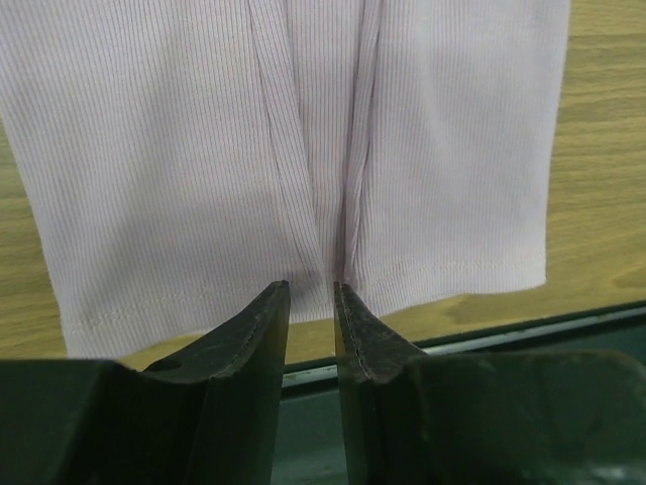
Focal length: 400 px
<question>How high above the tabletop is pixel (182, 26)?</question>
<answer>It's 0.0 centimetres up.</answer>
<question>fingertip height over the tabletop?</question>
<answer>The tips are 2.3 centimetres up.</answer>
